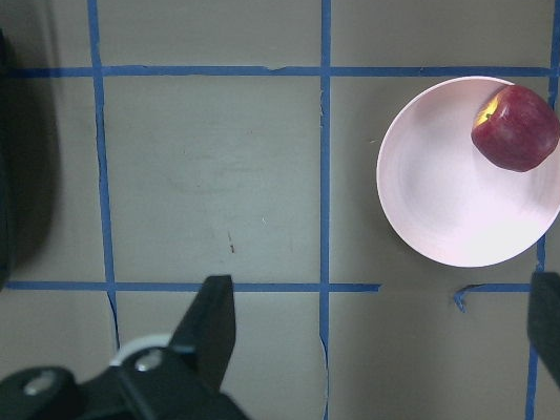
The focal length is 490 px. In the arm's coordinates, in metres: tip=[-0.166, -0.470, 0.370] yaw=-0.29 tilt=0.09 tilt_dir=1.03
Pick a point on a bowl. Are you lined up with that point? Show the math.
Bowl: at (465, 211)
Going straight down, the gripper lands at: (356, 163)
Gap right in the image ≈ 0.118 m
Gap up in the image ≈ -0.055 m
Image right, in the arm's axes = (cos(yaw), sin(yaw)) = (cos(-0.29), sin(-0.29)) = (0.958, -0.286)
Image up, in the arm's axes = (-sin(yaw), cos(yaw)) = (0.286, 0.958)
Move = gap right · image right + gap up · image up = 0.118 · (0.958, -0.286) + (-0.055) · (0.286, 0.958) = (0.097, -0.086) m
Target = tip + move = (-0.166, -0.470) + (0.097, -0.086) = (-0.069, -0.556) m
Length of the move = √(0.097² + (-0.086)²) = 0.130 m
Lined up (within 0.02 m)? 0.130 ≥ 0.02, so no
